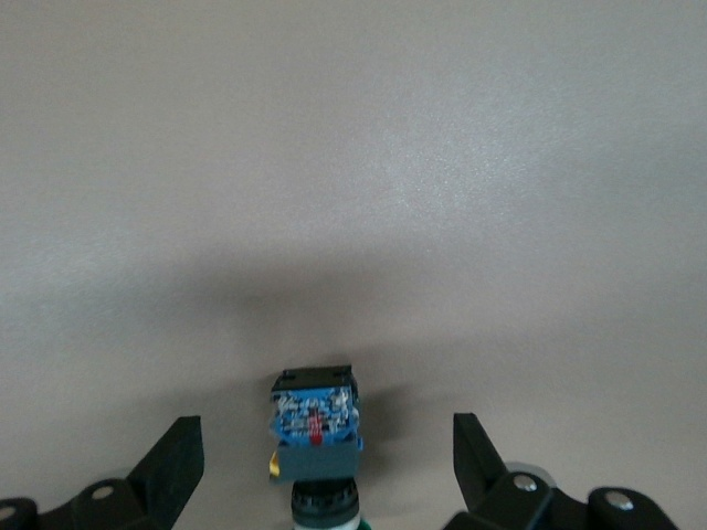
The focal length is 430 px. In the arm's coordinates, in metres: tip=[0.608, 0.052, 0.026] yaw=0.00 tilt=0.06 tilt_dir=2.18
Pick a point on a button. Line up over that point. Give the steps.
Button: at (317, 442)
Spot straight below the gripper: (329, 414)
Error right in the picture ~ -0.005 m
Error up in the picture ~ -0.011 m
Picture right, in the arm's axes = (cos(yaw), sin(yaw)) = (cos(0.00), sin(0.00)) = (1.000, 0.000)
Picture up, in the arm's axes = (-sin(yaw), cos(yaw)) = (0.000, 1.000)
Move = error right * picture right + error up * picture up = -0.005 * (1.000, 0.000) + (-0.011) * (0.000, 1.000) = (-0.005, -0.011) m
Target = tip + move = (0.608, 0.052) + (-0.005, -0.011) = (0.603, 0.041) m
Length of the move = sqrt((-0.005)**2 + (-0.011)**2) = 0.012 m
Lined up already (within 0.02 m)? 0.012 < 0.02, so yes
